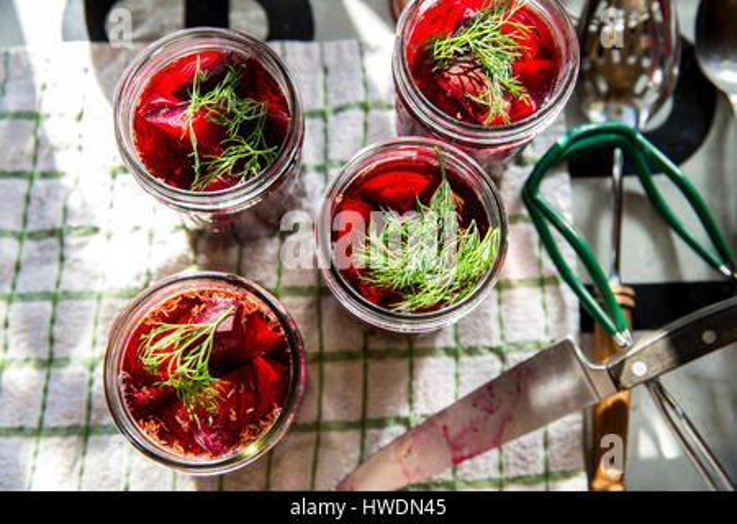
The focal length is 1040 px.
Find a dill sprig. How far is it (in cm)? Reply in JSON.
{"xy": [426, 252], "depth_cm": 44.2}
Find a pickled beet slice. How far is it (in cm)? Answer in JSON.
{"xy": [221, 418], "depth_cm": 44.7}
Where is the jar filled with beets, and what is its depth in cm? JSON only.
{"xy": [212, 128], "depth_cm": 45.0}
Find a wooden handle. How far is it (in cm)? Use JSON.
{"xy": [610, 413], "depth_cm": 49.9}
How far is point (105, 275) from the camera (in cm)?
51.2
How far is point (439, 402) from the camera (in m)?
0.506
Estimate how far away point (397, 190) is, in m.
0.452
